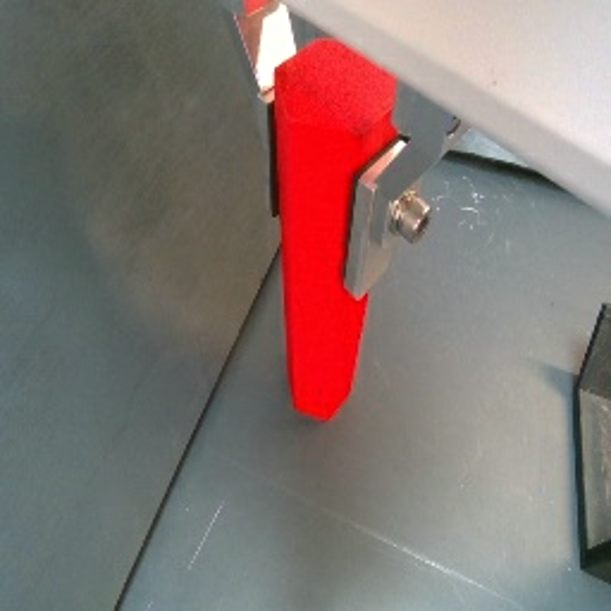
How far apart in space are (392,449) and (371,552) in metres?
0.044

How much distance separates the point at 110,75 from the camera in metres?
0.207

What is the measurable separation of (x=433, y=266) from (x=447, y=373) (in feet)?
0.222

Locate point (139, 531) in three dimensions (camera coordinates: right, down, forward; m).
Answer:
(-0.080, 0.084, 0.187)

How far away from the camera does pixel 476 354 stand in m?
0.241

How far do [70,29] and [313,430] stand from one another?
0.212 meters

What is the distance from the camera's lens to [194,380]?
0.218m

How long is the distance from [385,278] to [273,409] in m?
0.110

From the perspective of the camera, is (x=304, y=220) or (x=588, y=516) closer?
(x=304, y=220)

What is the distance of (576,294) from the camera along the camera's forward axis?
26.1 cm

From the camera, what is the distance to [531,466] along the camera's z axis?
20.8 centimetres

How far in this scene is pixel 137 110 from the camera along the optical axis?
215mm

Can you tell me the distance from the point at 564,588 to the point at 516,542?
0.023 metres

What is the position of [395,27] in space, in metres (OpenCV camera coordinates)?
(0.019, -0.040, 0.071)

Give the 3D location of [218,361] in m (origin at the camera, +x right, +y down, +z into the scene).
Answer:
(-0.049, 0.025, 0.230)

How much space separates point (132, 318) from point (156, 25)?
141 mm

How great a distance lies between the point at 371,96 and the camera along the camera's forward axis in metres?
0.119

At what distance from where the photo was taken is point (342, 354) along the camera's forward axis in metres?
0.181

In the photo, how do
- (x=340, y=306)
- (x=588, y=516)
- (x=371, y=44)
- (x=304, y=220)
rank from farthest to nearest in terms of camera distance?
(x=588, y=516) > (x=340, y=306) > (x=304, y=220) > (x=371, y=44)

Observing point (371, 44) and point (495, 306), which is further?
point (495, 306)

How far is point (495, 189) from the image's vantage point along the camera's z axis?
0.311m

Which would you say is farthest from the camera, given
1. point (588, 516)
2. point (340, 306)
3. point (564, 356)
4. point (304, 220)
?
point (564, 356)

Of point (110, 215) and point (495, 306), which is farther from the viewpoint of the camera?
point (495, 306)
